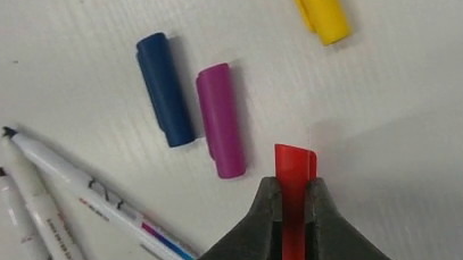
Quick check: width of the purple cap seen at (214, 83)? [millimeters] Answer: Around 13mm.
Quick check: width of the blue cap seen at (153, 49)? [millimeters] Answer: Around 12mm.
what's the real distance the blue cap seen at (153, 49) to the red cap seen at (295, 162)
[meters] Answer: Around 0.068m.
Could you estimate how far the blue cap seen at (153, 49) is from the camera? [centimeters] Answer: Around 16.1cm.
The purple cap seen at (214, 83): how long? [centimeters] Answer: Around 4.1cm.
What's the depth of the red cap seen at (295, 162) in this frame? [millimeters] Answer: Around 141mm.
